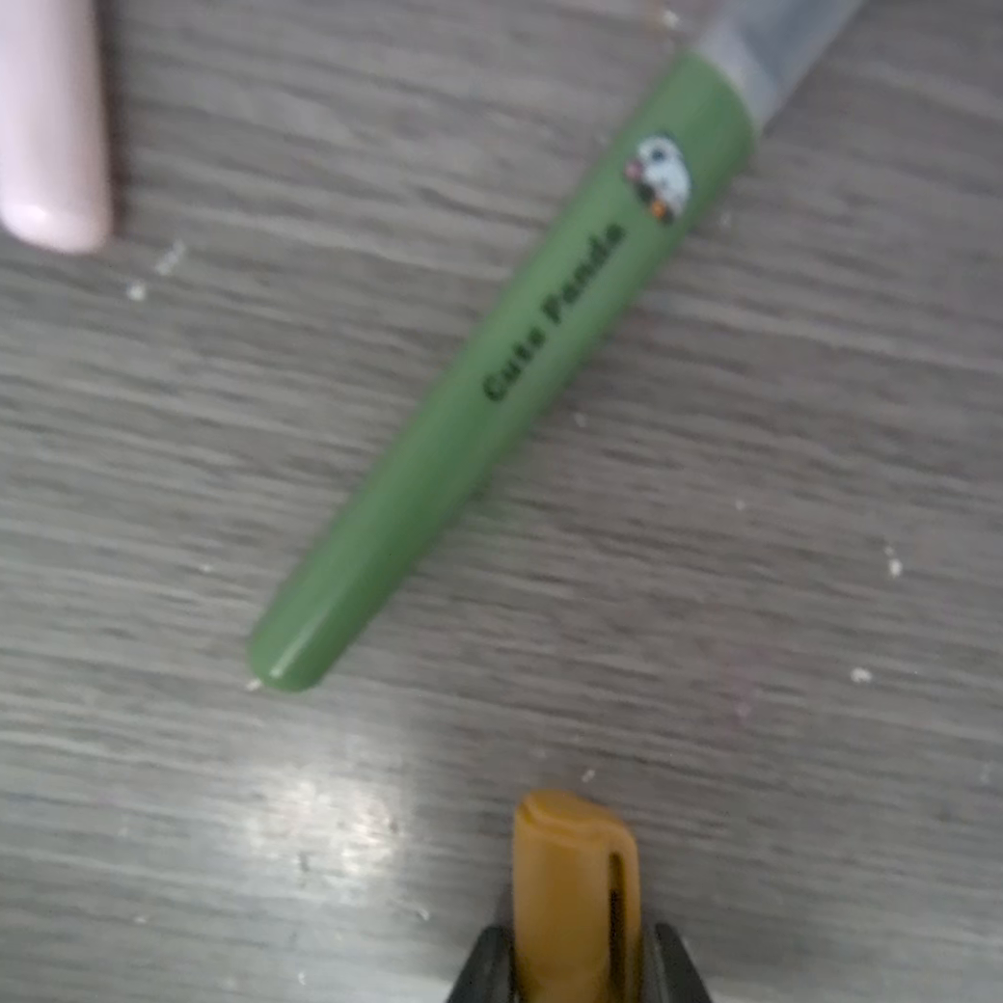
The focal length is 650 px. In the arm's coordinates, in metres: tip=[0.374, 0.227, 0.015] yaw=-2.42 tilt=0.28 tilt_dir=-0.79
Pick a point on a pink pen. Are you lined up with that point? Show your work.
Pink pen: pixel (35, 54)
Where the gripper would land: (593, 954)
Offset right in the picture ≈ -0.058 m
Offset up in the picture ≈ 0.104 m
Picture right, in the arm's axes = (cos(yaw), sin(yaw)) = (cos(-2.42), sin(-2.42)) = (-0.751, -0.661)
Picture up, in the arm's axes = (-sin(yaw), cos(yaw)) = (0.661, -0.751)
Move = offset right * picture right + offset up * picture up = -0.058 * (-0.751, -0.661) + 0.104 * (0.661, -0.751) = (0.112, -0.040) m
Target = tip + move = (0.374, 0.227) + (0.112, -0.040) = (0.486, 0.187) m
Length of the move = sqrt(0.112^2 + (-0.040)^2) = 0.119 m
Lined up (within 0.02 m)? 0.119 >= 0.02, so no
